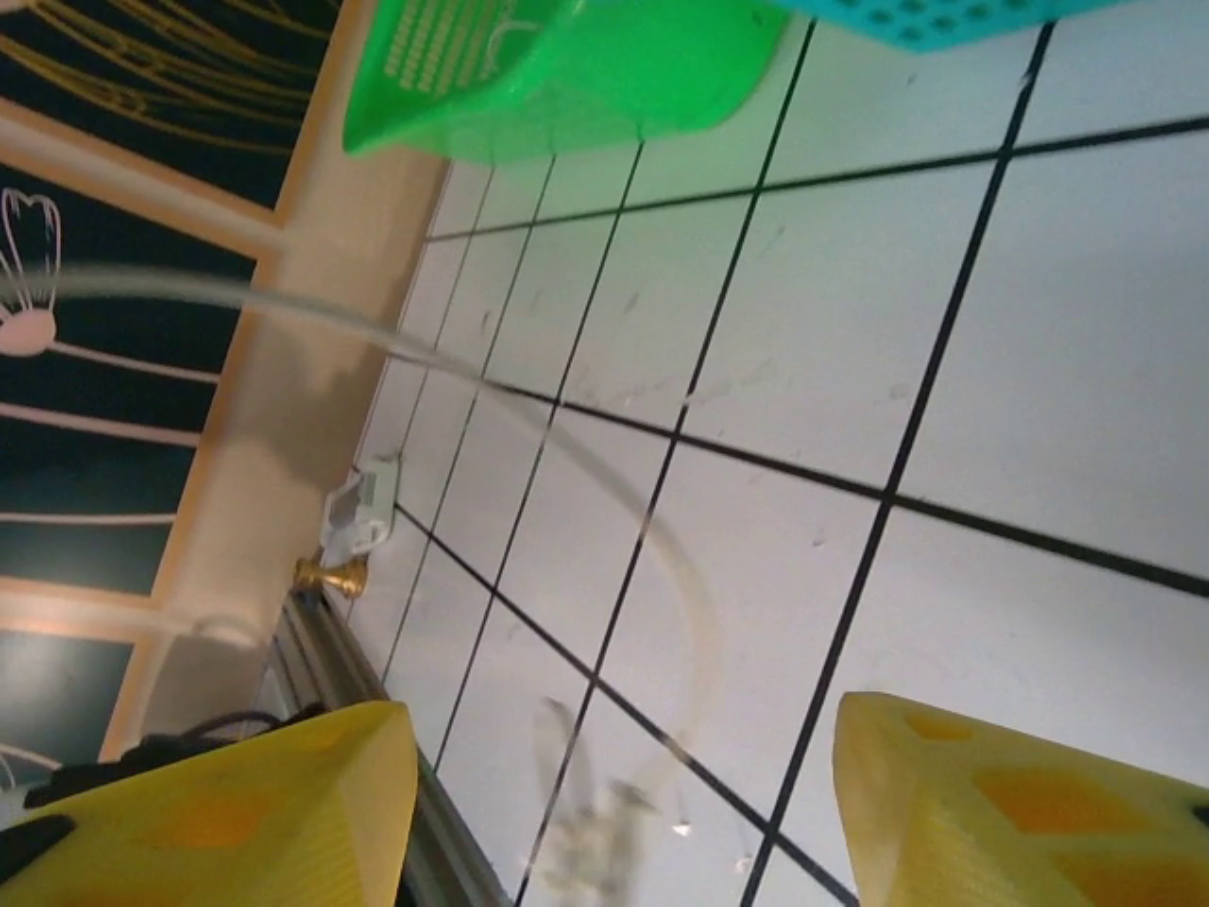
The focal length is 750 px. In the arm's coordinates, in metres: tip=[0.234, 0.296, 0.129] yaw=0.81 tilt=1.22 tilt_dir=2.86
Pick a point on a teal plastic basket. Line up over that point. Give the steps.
Teal plastic basket: at (930, 36)
Where the gripper would land: (1064, 787)
Offset right in the image ≈ 0.035 m, after correcting for the viewing angle (in raw pixels, the point is left of the landing spot)
Offset up in the image ≈ 0.194 m
Image right, in the arm's axes = (cos(yaw), sin(yaw)) = (cos(0.81), sin(0.81)) = (0.689, 0.724)
Image up, in the arm's axes = (-sin(yaw), cos(yaw)) = (-0.724, 0.689)
Move = offset right · image right + offset up · image up = 0.035 · (0.689, 0.724) + 0.194 · (-0.724, 0.689) = (-0.116, 0.159) m
Target = tip + move = (0.234, 0.296) + (-0.116, 0.159) = (0.118, 0.455) m
Length of the move = √((-0.116)² + 0.159²) = 0.197 m
Lined up already (within 0.02 m)? 0.197 ≥ 0.02, so no
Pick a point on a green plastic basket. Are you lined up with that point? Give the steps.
Green plastic basket: at (510, 89)
Where the gripper would land: (1064, 787)
Offset right in the image ≈ -0.070 m
Offset up in the image ≈ 0.226 m
Image right, in the arm's axes = (cos(yaw), sin(yaw)) = (cos(0.81), sin(0.81)) = (0.689, 0.724)
Image up, in the arm's axes = (-sin(yaw), cos(yaw)) = (-0.724, 0.689)
Move = offset right · image right + offset up · image up = -0.070 · (0.689, 0.724) + 0.226 · (-0.724, 0.689) = (-0.212, 0.105) m
Target = tip + move = (0.234, 0.296) + (-0.212, 0.105) = (0.022, 0.401) m
Length of the move = √((-0.212)² + 0.105²) = 0.237 m
Lined up (within 0.02 m)? 0.237 ≥ 0.02, so no
